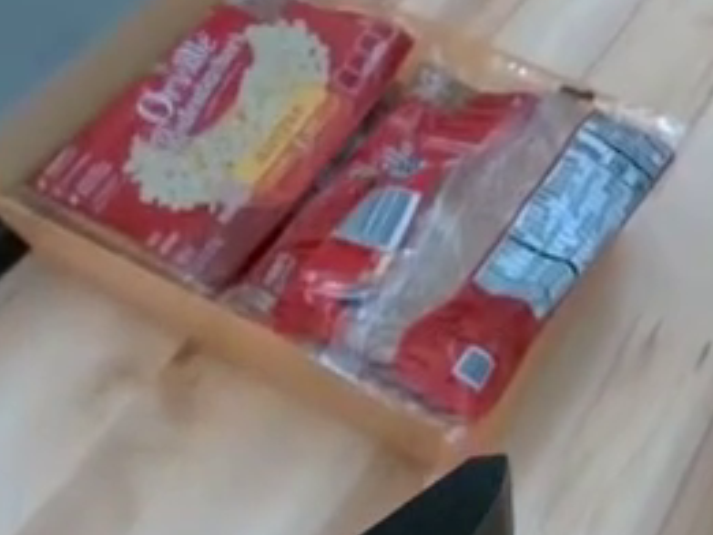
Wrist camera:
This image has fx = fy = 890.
### Could you estimate how far the surface at column 200, row 28 is from the camera in mm? A rough figure will do. Answer in a sentence.
From where the picture was taken, the surface at column 200, row 28 is about 471mm away.

### Please tell me whether the surface at column 383, row 107 or the surface at column 572, row 522 is farther from the camera. Answer in a sentence.
Of the surface at column 383, row 107 and the surface at column 572, row 522, the more remote from the camera is the surface at column 383, row 107.

### Which is closer to where the photo was taken from, the surface at column 684, row 170 or the surface at column 424, row 277? Answer in a sentence.
Comparing how far the surface at column 684, row 170 and the surface at column 424, row 277 are from the camera, the nearer is the surface at column 424, row 277.

### Find the distance between the surface at column 173, row 66 and the camera. Answer in mm. A rough figure will do. Answer in a sentence.
The z-distance from the camera to the surface at column 173, row 66 is 459mm.

